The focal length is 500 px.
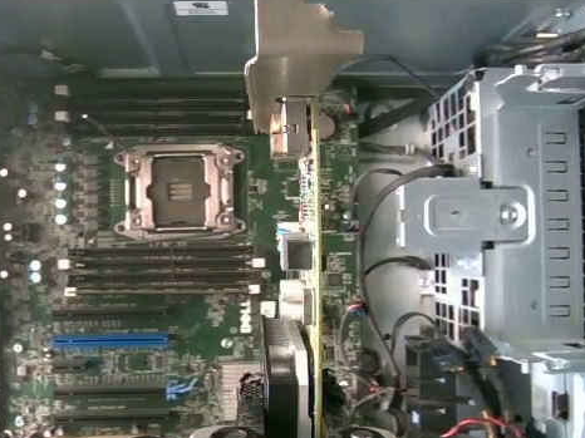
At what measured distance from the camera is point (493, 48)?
0.351 meters

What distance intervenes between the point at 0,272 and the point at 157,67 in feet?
0.653

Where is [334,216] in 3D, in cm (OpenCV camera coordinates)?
(3.3, -0.2, 40.1)

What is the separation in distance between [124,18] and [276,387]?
26.2 centimetres

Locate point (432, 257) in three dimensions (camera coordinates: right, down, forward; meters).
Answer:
(0.116, 0.033, 0.414)

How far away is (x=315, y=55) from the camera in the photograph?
0.422 ft

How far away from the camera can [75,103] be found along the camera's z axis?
382 mm

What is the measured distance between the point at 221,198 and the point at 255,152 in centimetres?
4.7

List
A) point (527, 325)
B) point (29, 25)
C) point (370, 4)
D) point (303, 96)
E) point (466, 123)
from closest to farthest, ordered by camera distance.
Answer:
point (303, 96) → point (370, 4) → point (29, 25) → point (527, 325) → point (466, 123)

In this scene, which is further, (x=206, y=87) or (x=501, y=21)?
(x=206, y=87)

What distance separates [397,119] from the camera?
0.423 m

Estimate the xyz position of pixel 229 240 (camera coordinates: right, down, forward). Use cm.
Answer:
(-5.0, 1.7, 39.1)

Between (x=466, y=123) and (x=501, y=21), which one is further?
(x=466, y=123)

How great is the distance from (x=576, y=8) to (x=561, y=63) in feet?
0.102

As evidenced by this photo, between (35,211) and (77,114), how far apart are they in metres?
0.083

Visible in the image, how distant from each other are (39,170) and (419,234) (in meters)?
0.293

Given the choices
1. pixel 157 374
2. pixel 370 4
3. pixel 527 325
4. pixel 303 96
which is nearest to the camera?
pixel 303 96

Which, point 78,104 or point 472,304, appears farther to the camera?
point 78,104

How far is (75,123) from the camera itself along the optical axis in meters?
0.384

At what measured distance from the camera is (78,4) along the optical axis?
0.902 ft

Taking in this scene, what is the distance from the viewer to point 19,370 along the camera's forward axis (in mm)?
370

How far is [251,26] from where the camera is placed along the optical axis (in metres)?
0.318

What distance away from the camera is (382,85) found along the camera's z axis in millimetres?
419
